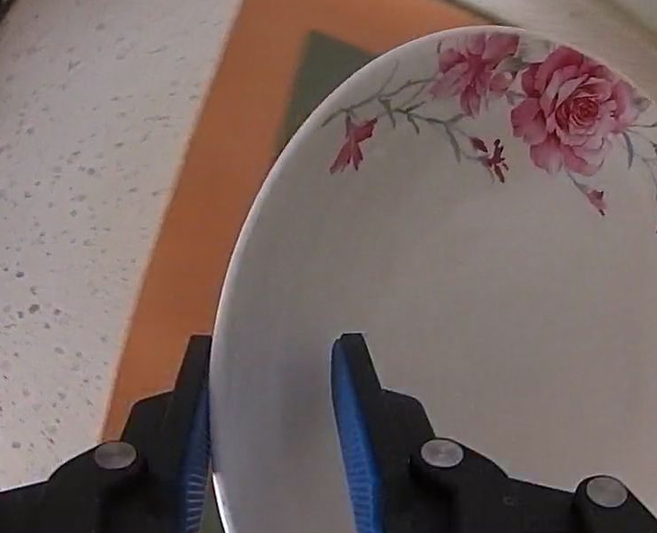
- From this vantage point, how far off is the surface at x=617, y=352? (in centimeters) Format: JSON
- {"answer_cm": 17.4}
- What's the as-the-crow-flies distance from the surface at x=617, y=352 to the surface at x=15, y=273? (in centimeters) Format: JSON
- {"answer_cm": 21.5}
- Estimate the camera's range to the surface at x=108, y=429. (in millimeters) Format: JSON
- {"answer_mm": 179}
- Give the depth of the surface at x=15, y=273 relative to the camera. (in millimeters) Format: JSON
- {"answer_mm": 175}
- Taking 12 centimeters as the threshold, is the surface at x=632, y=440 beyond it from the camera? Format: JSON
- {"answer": true}
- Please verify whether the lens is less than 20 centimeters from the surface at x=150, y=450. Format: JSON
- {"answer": true}
